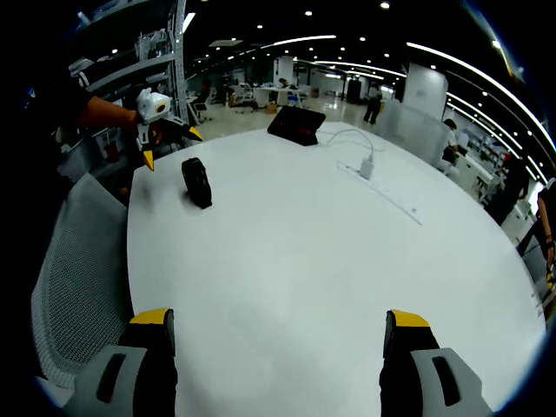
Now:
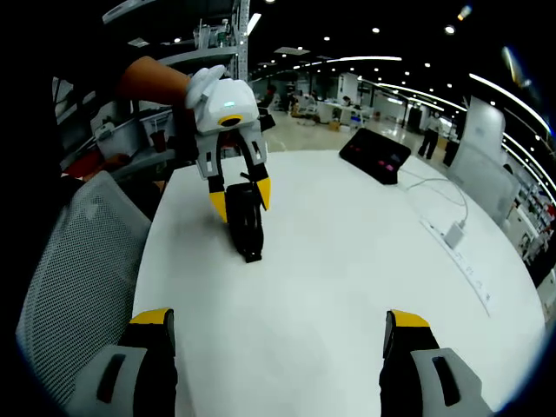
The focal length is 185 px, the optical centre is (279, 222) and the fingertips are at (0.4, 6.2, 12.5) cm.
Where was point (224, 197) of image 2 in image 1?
[181, 171]
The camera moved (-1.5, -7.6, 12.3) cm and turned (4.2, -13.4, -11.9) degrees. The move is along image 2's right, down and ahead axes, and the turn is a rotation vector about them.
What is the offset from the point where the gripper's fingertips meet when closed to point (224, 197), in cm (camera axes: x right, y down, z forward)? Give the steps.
Match in image 1: (181, 171)
Lens distortion: too large to triangulate
Depth by eye: about 24.5 cm
Right of the camera: about -7.6 cm
Down from the camera: about -3.4 cm
From the fingertips = (right, down, depth) - fingertips = (-7.6, -3.4, 24.5) - (0.4, 6.2, 12.5) = (-8.0, -9.6, 12.0) cm
Between the fingers? no
